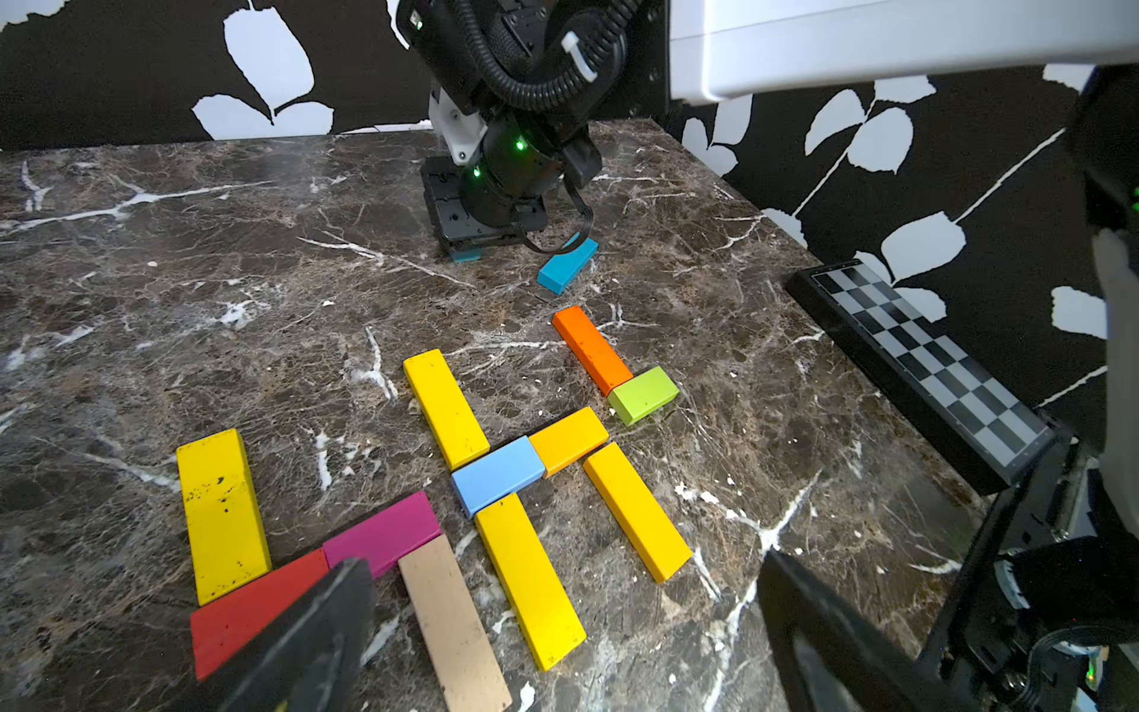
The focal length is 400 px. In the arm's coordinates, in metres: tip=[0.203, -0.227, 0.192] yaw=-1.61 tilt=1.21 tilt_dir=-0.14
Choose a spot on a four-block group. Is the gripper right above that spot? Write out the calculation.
Four-block group: at (382, 534)
Where the gripper would land: (483, 656)
Error right in the picture ≈ -0.067 m
Error up in the picture ≈ 0.054 m
Picture right, in the arm's axes = (cos(yaw), sin(yaw)) = (cos(-1.61), sin(-1.61)) = (-0.039, -0.999)
Picture up, in the arm's axes = (-sin(yaw), cos(yaw)) = (0.999, -0.039)
Move = error right * picture right + error up * picture up = -0.067 * (-0.039, -0.999) + 0.054 * (0.999, -0.039) = (0.057, 0.065) m
Target = tip + move = (0.203, -0.227) + (0.057, 0.065) = (0.260, -0.162) m
Length of the move = sqrt(0.057^2 + 0.065^2) = 0.086 m
Lined up (within 0.02 m)? 0.086 >= 0.02, so no
